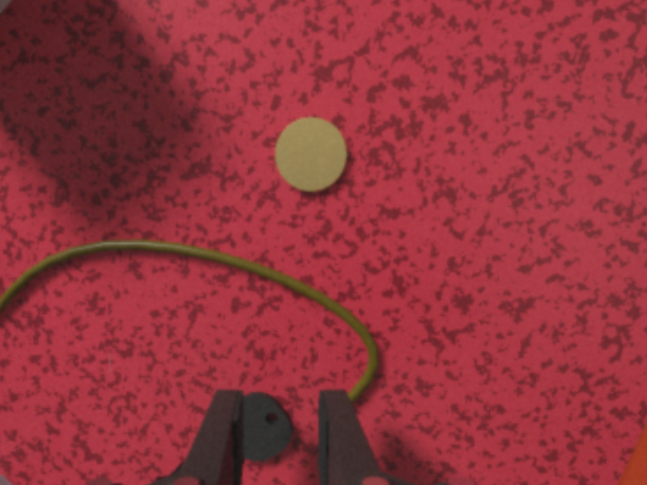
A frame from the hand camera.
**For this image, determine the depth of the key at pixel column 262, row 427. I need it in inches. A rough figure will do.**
Looks like 7in.

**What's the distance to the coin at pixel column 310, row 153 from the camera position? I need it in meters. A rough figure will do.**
Around 0.16m.

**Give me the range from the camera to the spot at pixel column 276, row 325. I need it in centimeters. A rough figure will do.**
I'd say 17cm.

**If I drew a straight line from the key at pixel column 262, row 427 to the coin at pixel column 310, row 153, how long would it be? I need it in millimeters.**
Roughly 84mm.

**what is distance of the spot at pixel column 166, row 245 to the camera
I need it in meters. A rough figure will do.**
The depth is 0.16m.

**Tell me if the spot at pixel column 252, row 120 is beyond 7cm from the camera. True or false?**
True

